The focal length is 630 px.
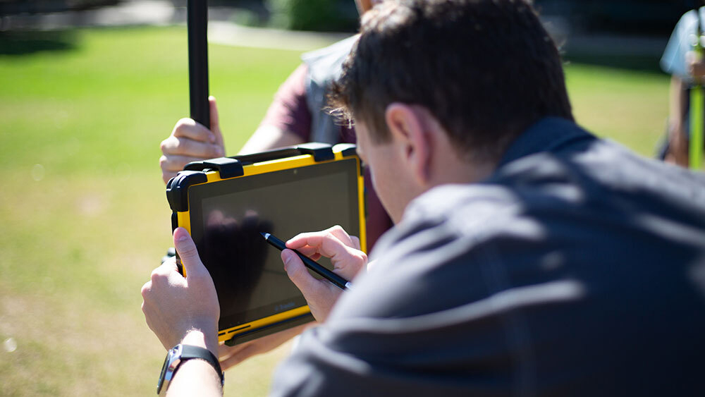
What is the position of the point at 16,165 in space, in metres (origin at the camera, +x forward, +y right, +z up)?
(7.37, -3.93, 0.39)

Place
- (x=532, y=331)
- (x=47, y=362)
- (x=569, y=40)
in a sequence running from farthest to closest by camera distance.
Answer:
(x=569, y=40) → (x=47, y=362) → (x=532, y=331)

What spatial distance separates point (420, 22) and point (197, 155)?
1.02 m

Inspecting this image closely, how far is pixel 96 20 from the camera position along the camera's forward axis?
2197 centimetres

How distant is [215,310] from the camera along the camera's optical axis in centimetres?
152

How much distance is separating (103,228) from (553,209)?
5589 mm

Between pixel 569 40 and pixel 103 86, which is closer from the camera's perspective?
pixel 103 86

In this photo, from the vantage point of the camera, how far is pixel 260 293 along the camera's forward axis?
176 cm

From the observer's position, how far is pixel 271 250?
1764mm

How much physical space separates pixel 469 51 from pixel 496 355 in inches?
21.7

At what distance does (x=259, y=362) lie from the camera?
4059 mm

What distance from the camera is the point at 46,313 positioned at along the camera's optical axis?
14.4 ft

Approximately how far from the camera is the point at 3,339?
158 inches

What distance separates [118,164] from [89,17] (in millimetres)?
17159

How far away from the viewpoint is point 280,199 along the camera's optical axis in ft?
5.71

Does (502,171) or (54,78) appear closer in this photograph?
(502,171)

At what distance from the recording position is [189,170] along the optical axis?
1595mm

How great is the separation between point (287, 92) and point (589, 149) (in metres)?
1.69

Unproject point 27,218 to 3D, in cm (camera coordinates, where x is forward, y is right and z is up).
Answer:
(596, -307, -19)

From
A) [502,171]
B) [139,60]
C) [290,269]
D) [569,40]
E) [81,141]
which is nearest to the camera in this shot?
[502,171]

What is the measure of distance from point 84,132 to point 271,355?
5.96 metres

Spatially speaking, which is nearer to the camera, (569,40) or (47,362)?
(47,362)

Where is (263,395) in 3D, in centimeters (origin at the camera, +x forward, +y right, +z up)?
(367, -52, -115)
